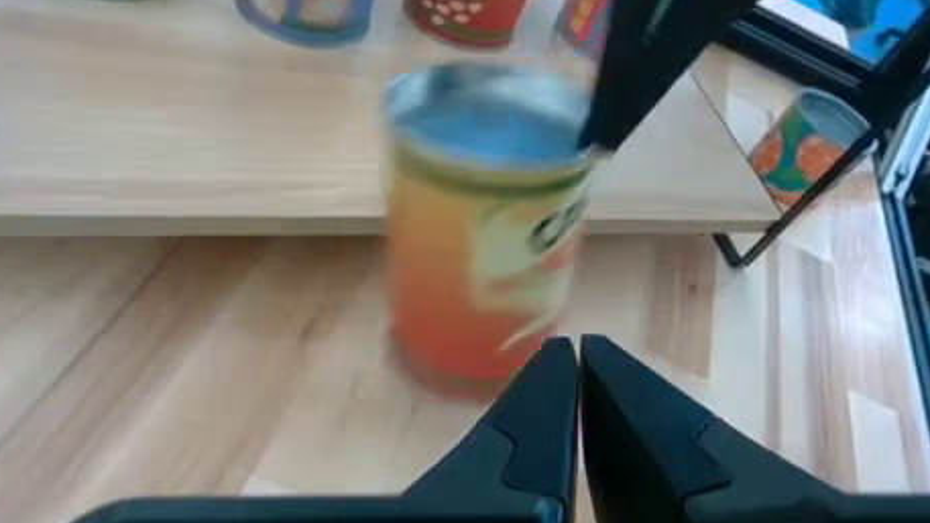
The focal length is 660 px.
Operator: Find the real distance, not the image one, between the shelf seen at x=163, y=121 and the orange-labelled can seen at x=483, y=226. Answer in a sentence.
Robot: The shelf seen at x=163, y=121 and the orange-labelled can seen at x=483, y=226 are 159 mm apart.
